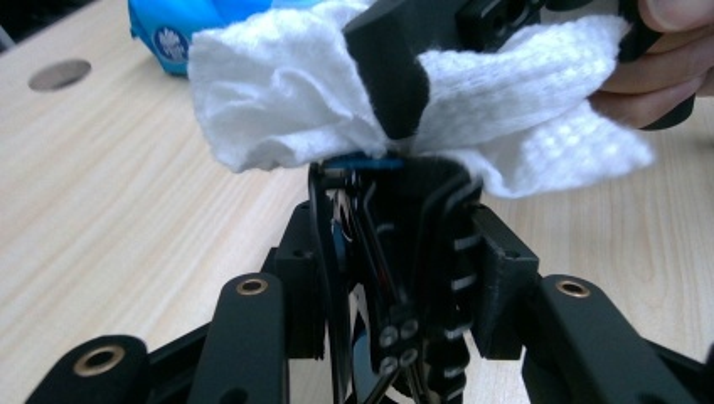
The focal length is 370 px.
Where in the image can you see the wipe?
[278,93]

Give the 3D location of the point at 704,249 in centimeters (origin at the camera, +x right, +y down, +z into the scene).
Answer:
(17.9, 2.5, 18.7)

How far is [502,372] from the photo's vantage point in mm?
156

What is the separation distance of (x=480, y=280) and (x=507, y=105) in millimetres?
41

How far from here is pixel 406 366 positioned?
0.078 m

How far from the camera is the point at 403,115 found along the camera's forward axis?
3.53 inches

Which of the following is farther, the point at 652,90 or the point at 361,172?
the point at 652,90

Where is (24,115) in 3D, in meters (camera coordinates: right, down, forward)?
(-0.259, -0.068, 0.283)

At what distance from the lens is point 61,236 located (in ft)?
0.687

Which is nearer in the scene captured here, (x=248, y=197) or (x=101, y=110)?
(x=248, y=197)

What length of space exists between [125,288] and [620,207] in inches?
10.73

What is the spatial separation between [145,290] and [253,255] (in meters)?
0.056

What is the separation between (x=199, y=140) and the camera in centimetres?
25.5

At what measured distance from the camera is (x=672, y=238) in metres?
0.192

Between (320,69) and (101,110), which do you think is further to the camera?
(101,110)

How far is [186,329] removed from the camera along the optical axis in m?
0.173

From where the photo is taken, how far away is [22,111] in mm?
286

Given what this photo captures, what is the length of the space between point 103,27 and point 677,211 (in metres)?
0.502
